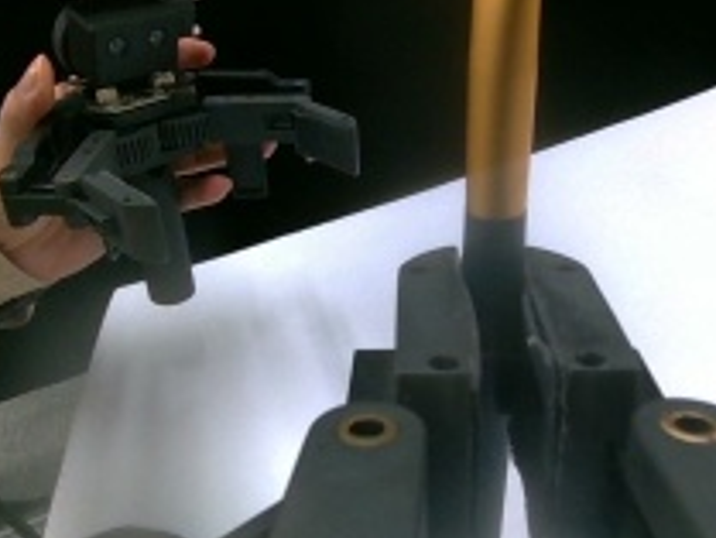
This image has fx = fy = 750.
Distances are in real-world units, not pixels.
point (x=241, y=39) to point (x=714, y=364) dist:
95.5 cm
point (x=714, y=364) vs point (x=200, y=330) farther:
point (x=200, y=330)
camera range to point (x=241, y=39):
112.4 cm
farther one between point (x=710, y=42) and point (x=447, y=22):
point (x=710, y=42)
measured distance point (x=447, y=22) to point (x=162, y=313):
80.3 cm
